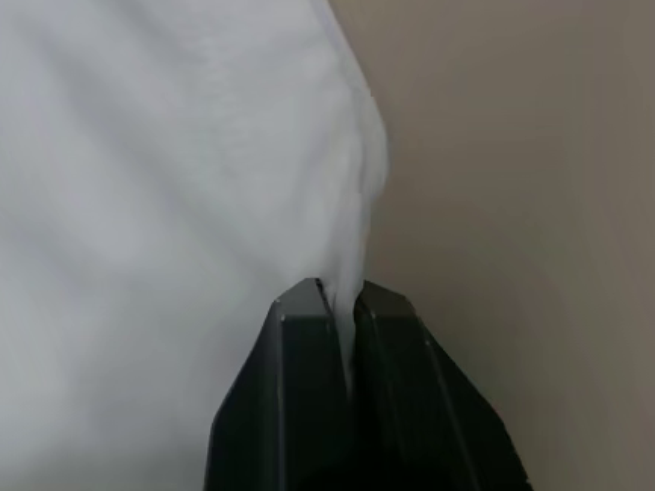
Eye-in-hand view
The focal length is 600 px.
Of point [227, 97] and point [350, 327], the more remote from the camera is point [227, 97].
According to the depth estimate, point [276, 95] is 10.5 cm from the camera.
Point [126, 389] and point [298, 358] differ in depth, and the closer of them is point [298, 358].
